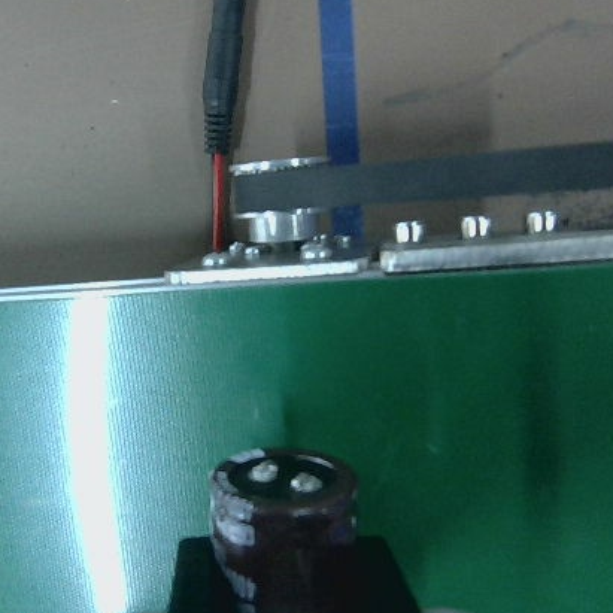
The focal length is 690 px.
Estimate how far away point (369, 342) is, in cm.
16.0
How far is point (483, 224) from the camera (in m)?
0.15
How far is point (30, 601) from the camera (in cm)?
19.6
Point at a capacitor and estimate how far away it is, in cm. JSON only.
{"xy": [281, 503], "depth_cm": 13.3}
